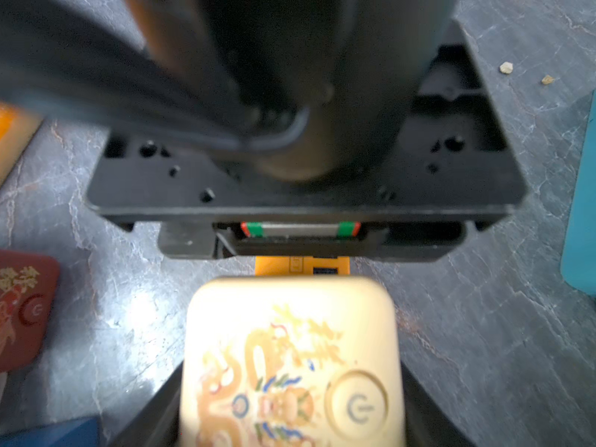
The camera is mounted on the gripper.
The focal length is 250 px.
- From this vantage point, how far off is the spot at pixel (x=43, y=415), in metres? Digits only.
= 0.131
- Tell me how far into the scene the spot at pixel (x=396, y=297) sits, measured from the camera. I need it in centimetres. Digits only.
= 15.6
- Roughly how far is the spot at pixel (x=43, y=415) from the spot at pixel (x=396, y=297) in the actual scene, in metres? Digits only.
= 0.207
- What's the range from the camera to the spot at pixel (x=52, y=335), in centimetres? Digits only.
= 14.0
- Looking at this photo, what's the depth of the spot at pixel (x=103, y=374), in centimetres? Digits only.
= 13.7
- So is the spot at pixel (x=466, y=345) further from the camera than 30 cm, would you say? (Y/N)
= N
